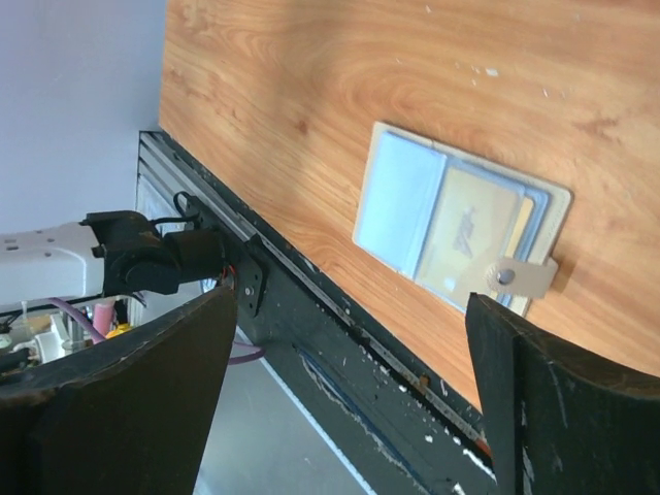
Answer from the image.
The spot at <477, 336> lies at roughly 13 centimetres from the camera.
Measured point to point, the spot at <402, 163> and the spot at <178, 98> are 42 centimetres apart.
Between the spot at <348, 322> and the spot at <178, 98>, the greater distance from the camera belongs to the spot at <178, 98>.
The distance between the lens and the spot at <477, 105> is 28 centimetres.
